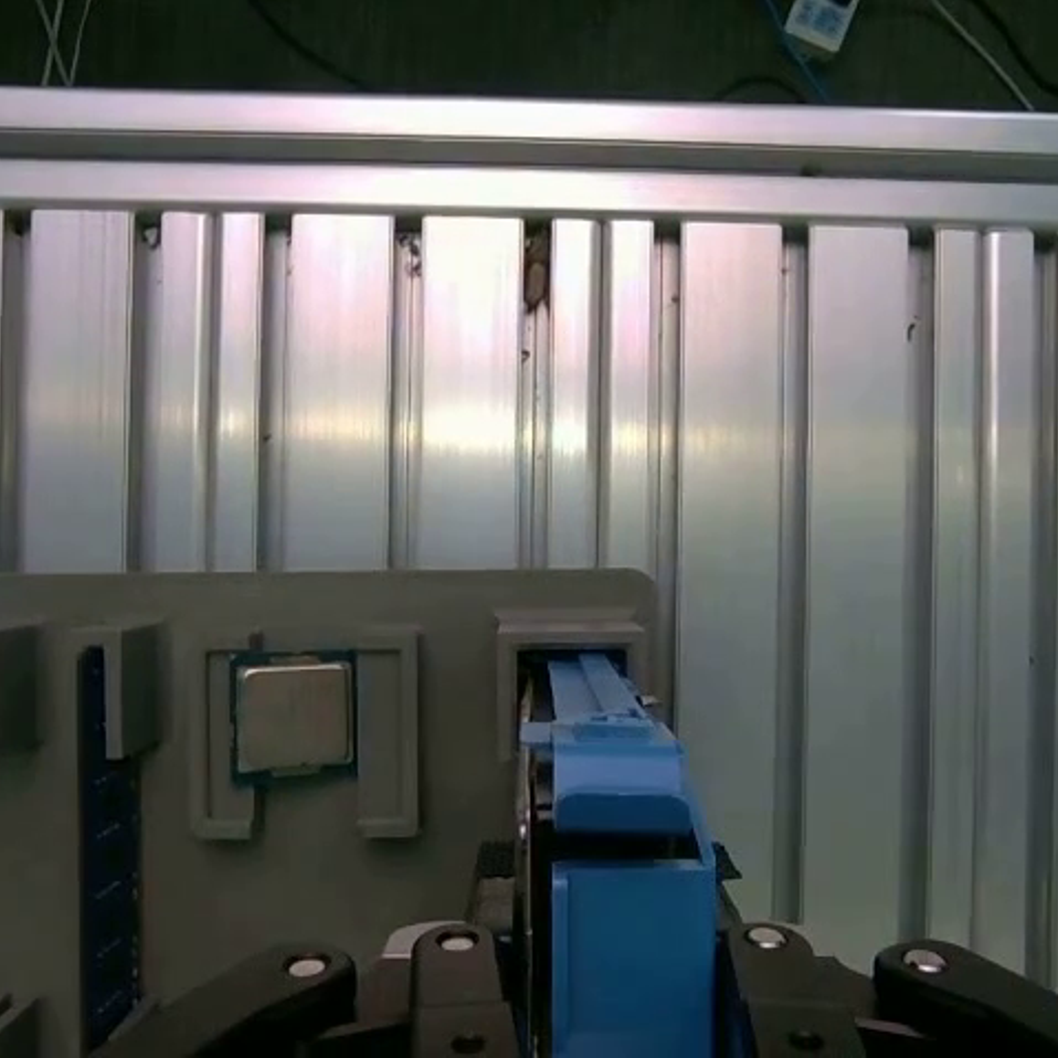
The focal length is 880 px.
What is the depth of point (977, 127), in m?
0.271
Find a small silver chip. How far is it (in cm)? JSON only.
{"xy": [294, 703], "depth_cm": 25.1}
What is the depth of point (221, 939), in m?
0.258
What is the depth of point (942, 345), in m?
0.274
